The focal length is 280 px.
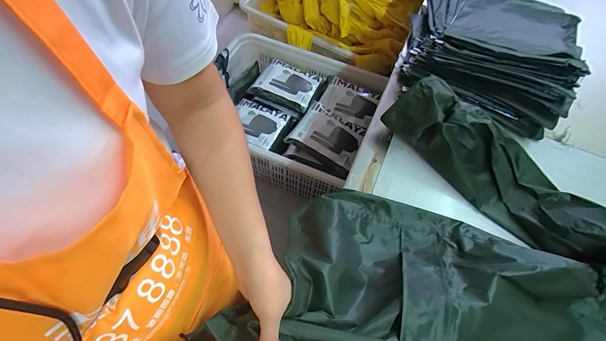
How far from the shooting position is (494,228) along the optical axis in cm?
48.1

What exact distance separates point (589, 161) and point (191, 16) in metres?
0.759

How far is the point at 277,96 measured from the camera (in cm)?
119.8

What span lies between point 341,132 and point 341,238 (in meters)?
0.738

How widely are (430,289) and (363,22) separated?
1.191m

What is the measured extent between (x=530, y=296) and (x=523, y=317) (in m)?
0.031

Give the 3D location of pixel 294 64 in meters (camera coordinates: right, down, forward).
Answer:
(-0.041, -0.487, 1.307)

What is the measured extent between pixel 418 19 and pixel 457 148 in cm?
43.3

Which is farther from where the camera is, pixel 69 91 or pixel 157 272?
pixel 157 272

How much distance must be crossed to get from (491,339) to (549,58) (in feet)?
1.824

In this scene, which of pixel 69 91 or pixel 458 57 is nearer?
pixel 69 91

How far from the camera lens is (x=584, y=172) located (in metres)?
0.561

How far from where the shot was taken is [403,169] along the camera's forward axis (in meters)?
0.535

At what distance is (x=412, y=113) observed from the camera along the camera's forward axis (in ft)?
1.654

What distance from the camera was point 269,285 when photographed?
30.9cm

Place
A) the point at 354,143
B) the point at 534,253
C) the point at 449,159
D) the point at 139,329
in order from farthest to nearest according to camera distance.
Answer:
the point at 354,143
the point at 449,159
the point at 534,253
the point at 139,329

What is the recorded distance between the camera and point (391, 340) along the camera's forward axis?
1.034 ft

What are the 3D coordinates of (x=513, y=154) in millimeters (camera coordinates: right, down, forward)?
(366, -27, 498)

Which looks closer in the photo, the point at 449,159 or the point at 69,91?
the point at 69,91

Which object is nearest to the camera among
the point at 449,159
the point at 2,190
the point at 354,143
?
the point at 2,190

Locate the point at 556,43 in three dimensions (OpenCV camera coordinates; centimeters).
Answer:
(60.3, -30.3, 68.2)

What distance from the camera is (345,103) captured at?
1195 mm

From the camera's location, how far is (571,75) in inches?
21.64
